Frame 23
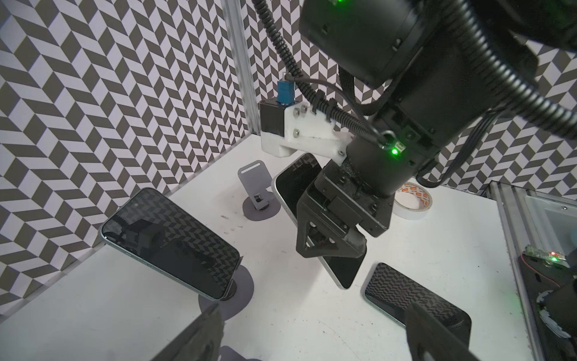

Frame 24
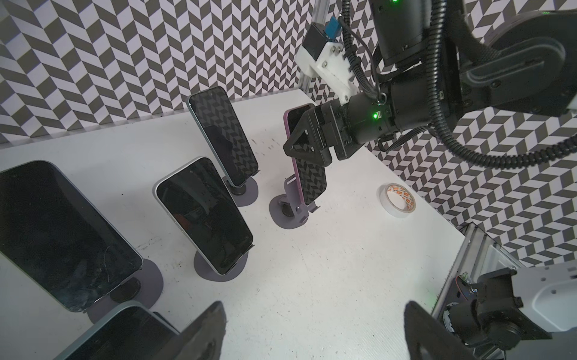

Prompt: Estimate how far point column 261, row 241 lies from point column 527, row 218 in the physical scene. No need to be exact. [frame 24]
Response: 633 millimeters

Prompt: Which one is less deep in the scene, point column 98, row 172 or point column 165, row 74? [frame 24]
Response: Point column 98, row 172

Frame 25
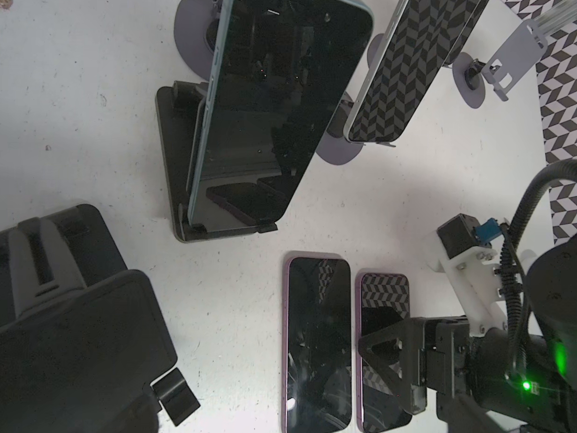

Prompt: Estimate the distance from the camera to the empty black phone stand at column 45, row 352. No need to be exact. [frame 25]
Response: 115 millimeters

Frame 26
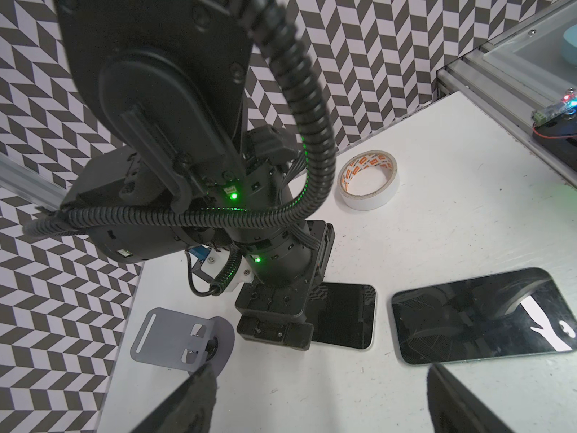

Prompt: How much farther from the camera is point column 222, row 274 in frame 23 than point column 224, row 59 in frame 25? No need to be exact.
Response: 142 millimeters

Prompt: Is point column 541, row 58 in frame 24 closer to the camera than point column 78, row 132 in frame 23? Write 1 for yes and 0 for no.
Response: 1

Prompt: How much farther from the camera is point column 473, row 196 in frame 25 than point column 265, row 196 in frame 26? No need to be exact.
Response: 315 millimeters

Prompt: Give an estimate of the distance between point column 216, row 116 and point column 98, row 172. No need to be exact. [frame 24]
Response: 259 millimeters

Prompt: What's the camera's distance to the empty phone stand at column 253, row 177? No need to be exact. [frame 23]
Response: 401 millimeters

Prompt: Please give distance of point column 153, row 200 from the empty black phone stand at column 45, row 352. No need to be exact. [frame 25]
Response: 139 millimeters

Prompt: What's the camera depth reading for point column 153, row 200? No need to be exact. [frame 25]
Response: 241 millimeters

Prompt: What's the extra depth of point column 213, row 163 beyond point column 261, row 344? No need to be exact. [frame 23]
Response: 317 millimeters

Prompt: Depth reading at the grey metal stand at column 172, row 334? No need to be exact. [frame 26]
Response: 299 millimeters

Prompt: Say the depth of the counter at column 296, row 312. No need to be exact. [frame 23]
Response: 292 millimeters

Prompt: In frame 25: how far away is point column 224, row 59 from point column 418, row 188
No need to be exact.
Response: 331 millimeters

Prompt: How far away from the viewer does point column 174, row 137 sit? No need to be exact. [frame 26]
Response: 101 millimeters

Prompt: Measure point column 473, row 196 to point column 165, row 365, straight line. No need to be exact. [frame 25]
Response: 466 millimeters

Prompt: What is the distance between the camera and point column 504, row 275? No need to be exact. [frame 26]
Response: 210 millimeters

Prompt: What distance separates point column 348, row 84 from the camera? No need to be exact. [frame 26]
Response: 424 millimeters

